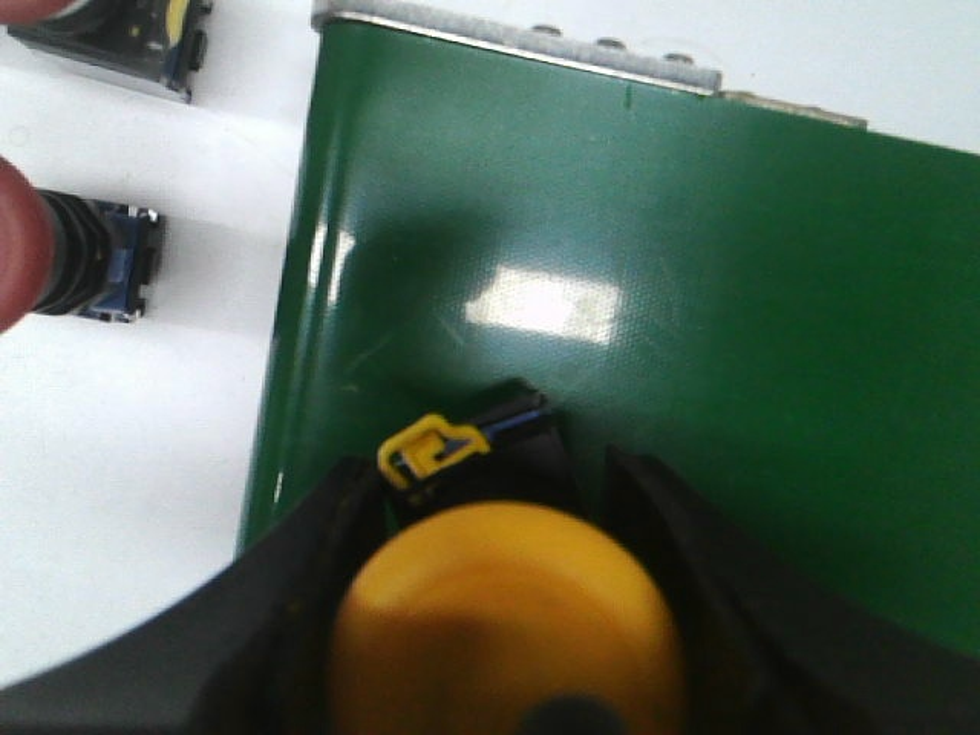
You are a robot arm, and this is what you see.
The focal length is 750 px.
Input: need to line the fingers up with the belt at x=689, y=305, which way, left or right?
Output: Right.
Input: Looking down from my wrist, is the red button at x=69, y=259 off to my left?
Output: Yes.
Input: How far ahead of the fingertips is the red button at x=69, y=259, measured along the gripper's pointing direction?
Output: About 2.4 in.
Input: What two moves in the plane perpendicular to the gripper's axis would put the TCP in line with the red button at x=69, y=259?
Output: Left: 3.5 in / up: 1.2 in.
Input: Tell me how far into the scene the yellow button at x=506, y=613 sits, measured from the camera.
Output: About 3.2 in.
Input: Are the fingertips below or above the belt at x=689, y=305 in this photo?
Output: Below.
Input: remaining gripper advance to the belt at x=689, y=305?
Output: About 1.9 in.
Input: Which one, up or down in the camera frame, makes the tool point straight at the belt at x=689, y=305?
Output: Up.
